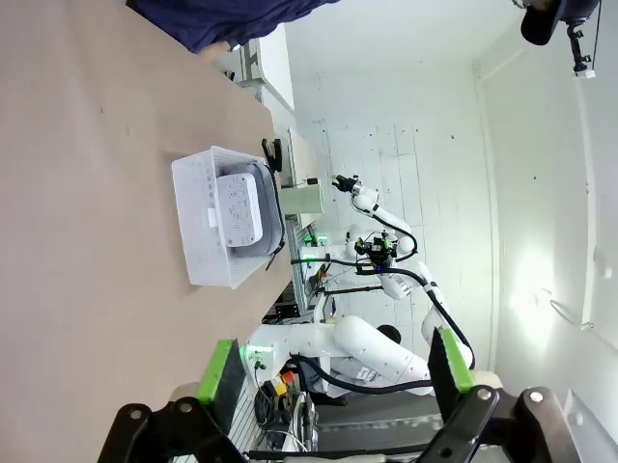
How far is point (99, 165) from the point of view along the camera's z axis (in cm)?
33.4

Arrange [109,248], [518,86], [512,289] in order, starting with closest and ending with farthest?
[109,248], [518,86], [512,289]

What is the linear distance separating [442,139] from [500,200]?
3.187 ft

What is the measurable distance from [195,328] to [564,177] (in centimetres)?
275.8

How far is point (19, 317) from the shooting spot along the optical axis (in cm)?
21.1

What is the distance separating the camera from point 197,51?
57.6 cm

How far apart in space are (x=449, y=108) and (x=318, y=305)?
275.6 centimetres

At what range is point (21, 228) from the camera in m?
0.223

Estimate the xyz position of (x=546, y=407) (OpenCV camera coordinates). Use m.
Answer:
(0.070, 0.048, 0.082)

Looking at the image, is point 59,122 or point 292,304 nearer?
point 59,122

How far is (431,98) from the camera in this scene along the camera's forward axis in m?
3.684

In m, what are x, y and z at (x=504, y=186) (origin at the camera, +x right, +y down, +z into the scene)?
(1.996, -0.668, 3.289)

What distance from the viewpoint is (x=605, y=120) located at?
1.547m

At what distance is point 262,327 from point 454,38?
3.230 meters

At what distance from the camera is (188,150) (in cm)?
55.6

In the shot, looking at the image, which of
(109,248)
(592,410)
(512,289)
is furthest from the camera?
(512,289)

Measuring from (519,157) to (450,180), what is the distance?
1017mm

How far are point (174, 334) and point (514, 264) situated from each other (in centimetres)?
361.5

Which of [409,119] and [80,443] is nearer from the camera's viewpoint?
[80,443]

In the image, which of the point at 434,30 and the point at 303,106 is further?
the point at 303,106

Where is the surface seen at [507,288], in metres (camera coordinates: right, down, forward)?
(2.116, 0.434, 3.449)

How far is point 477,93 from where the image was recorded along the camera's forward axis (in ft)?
11.558

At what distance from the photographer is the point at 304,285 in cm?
244.4
